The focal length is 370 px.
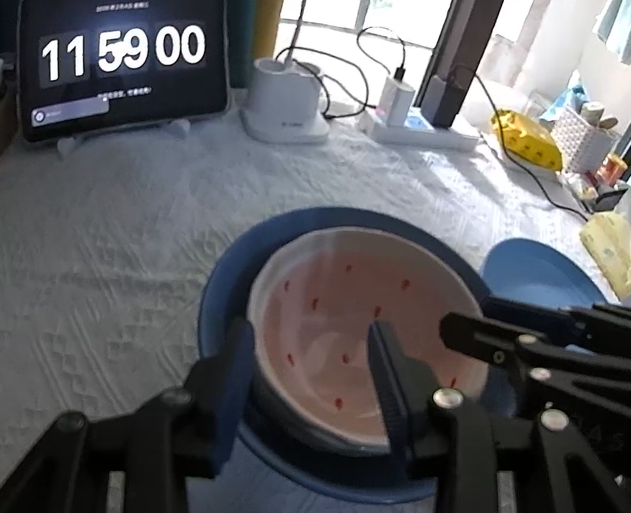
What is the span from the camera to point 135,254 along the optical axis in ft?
0.85

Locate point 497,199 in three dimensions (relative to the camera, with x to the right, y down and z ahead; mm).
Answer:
(242, -73, 437)

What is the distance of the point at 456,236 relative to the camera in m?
0.36

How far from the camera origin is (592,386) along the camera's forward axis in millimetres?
81

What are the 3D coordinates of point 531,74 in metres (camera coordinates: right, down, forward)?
(1.481, -1.212, 1.932)

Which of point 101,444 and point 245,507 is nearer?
point 101,444

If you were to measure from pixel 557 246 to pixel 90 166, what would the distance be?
556 millimetres

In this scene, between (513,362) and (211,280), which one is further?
(211,280)

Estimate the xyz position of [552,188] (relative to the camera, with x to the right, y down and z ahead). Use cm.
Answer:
(39.2, -10.7, 50.1)

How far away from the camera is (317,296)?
0.21 m

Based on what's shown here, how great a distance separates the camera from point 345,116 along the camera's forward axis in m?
0.48

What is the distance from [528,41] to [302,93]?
2242 mm

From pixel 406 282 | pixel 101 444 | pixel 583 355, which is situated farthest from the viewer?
pixel 406 282

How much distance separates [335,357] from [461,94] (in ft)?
1.37

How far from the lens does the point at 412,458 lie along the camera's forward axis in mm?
67

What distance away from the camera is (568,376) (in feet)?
0.29

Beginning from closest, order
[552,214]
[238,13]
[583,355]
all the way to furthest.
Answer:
[583,355], [238,13], [552,214]

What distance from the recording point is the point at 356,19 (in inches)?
67.97

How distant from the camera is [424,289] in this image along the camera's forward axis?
206 millimetres

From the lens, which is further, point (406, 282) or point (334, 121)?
point (334, 121)

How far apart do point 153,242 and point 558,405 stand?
10.99 inches

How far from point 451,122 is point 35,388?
56.0 centimetres

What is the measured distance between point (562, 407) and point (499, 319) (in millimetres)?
95
